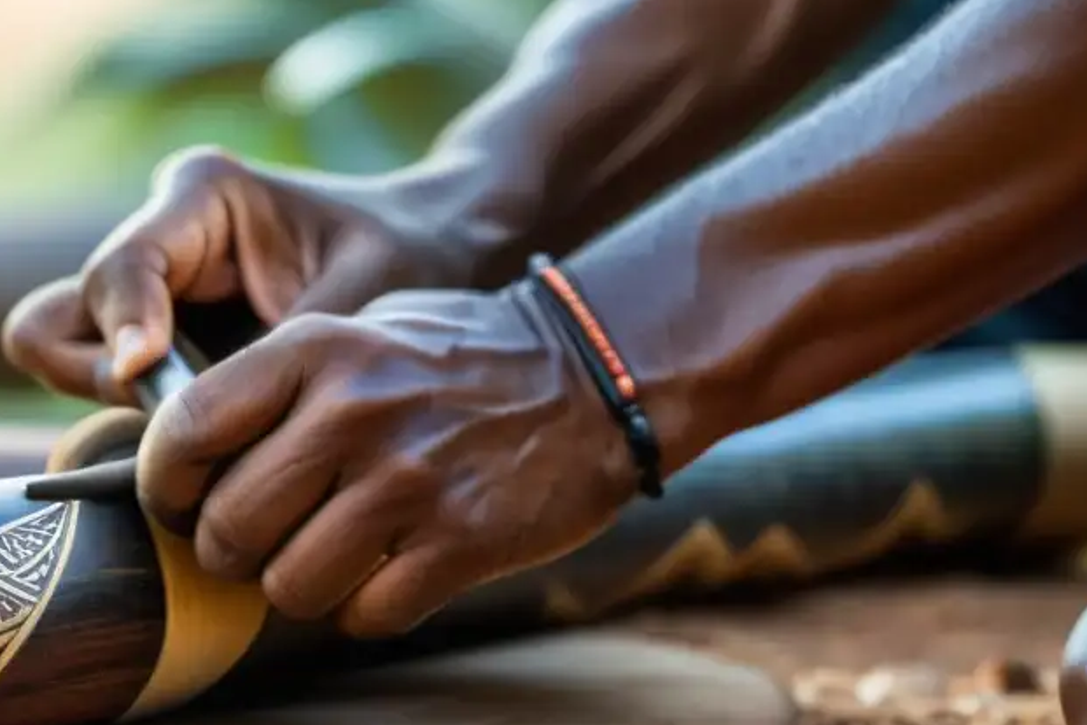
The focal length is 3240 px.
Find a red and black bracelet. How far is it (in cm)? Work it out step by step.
Pixel: (601, 366)
Edge pixels: (538, 253), (660, 494)
Size in the image = √((660 - 538)² + (494 - 253)²) = 270 px
Actual size ≈ 6.3 cm
Distance = focal length × actual size / size in the image = 3240 × 6.3 / 270 = 75.6 cm
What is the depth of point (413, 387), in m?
0.733
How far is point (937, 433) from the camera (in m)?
1.065
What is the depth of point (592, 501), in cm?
75.6
